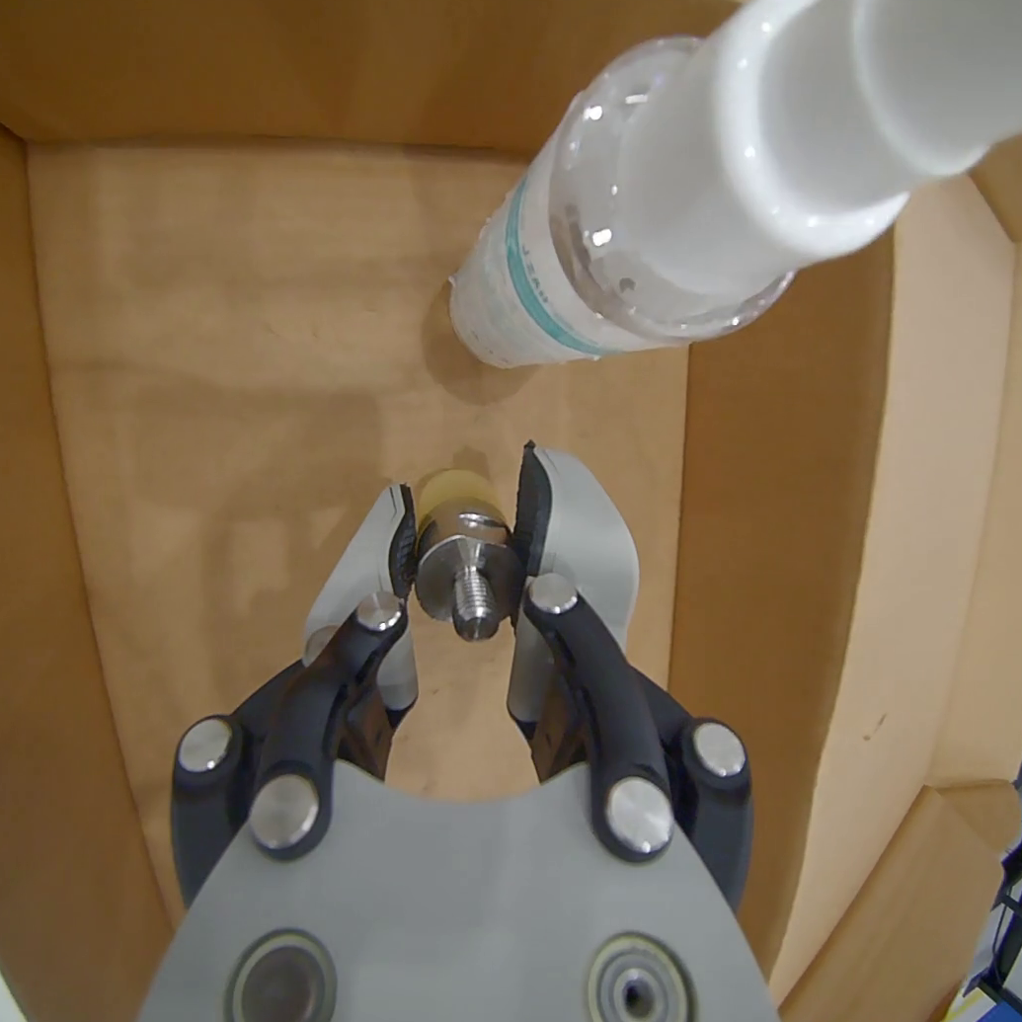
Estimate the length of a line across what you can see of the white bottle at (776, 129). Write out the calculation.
True size ≈ 2.5 cm
Opposite edges: (717, 31), (850, 252)
Size in the image = sqrt((850 - 717)^2 + (252 - 31)^2) = 258 px
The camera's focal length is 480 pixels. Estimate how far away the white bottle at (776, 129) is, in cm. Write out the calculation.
Distance from the camera = focal length * true size / size in the image = 480 * 2.5 / 258 = 4.7 cm
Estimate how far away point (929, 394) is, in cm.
13.4
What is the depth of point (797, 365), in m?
0.13
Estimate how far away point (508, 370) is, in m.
0.16
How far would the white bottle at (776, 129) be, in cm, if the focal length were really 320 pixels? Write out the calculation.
Distance from the camera = focal length * true size / size in the image = 320 * 2.5 / 258 = 3.1 cm
